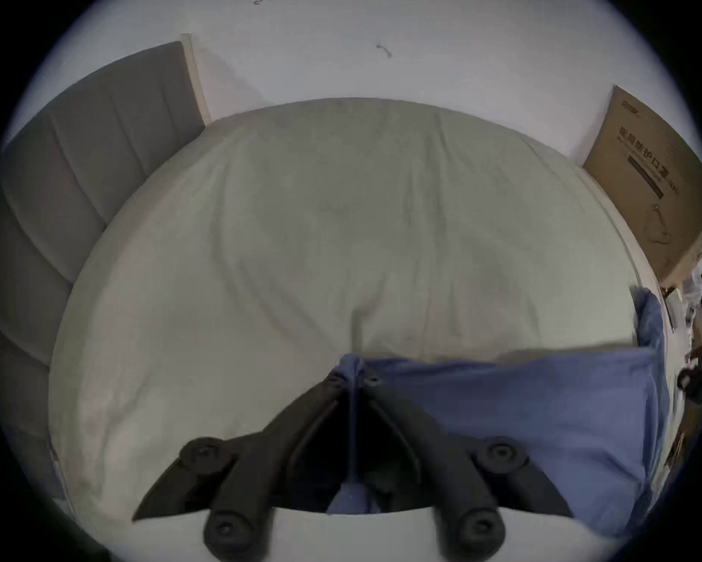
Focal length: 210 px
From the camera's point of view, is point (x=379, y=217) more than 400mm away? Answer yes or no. No
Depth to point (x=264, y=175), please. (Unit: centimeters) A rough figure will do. 24cm
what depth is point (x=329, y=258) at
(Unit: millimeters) 162mm
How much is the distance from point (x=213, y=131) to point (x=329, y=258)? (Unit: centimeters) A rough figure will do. 63cm
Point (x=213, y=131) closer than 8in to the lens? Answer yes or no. No
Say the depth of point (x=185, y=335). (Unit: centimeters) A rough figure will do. 13cm
